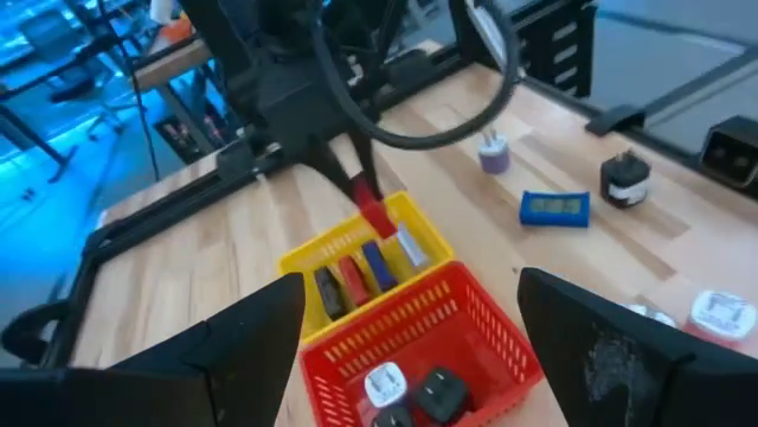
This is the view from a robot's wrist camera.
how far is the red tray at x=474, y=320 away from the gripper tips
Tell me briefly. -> The distance from the fingertips to the red tray at x=474, y=320 is 242 millimeters.
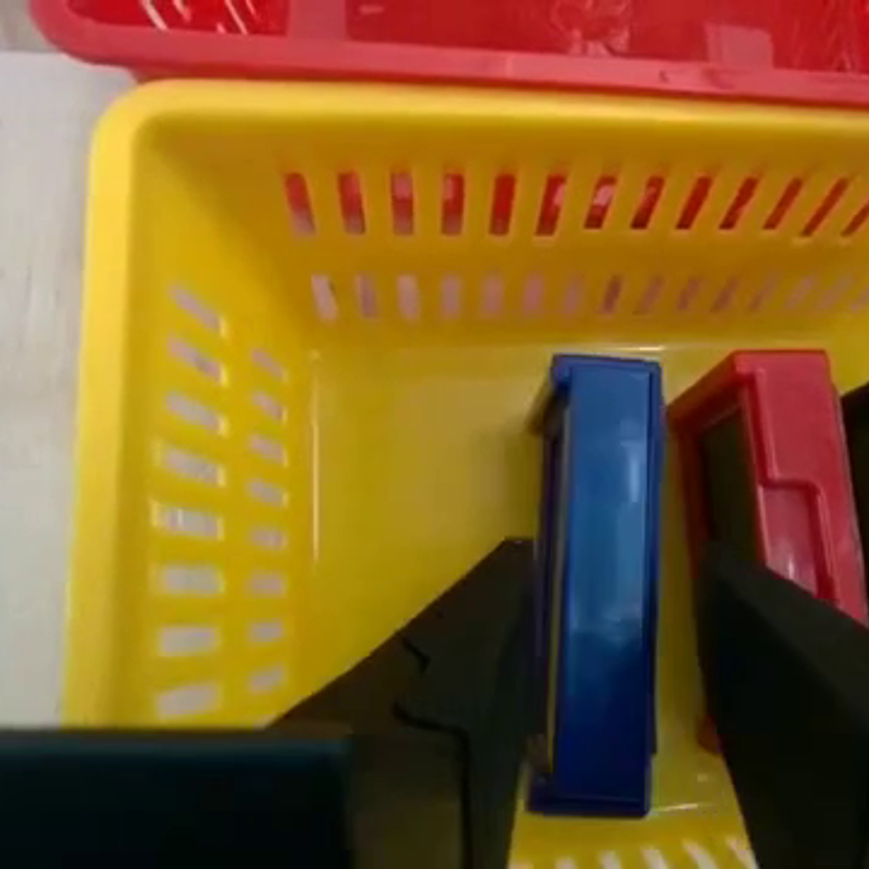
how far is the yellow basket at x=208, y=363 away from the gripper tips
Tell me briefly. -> The distance from the fingertips to the yellow basket at x=208, y=363 is 63 millimeters.
